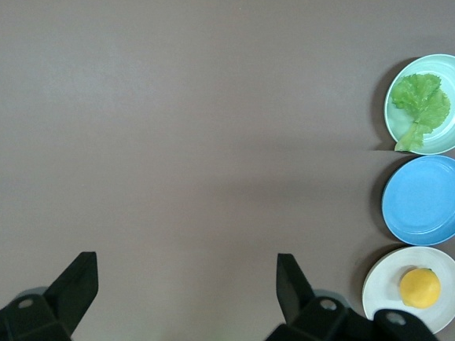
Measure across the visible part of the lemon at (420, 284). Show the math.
Physical span ≈ 8.3 cm
Opposite edges: (420, 268), (420, 308)
Span in pixels = 308 − 268 = 40 px
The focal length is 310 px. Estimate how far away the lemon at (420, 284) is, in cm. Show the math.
Depth = focal length × physical span / span in pixels = 310 × 8.3 / 40 = 64.3 cm
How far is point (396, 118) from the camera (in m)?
0.619
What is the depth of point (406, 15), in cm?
59.6
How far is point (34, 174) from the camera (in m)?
0.625
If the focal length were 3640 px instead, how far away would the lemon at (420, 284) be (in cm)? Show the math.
Depth = focal length × physical span / span in pixels = 3640 × 8.3 / 40 = 755.3 cm
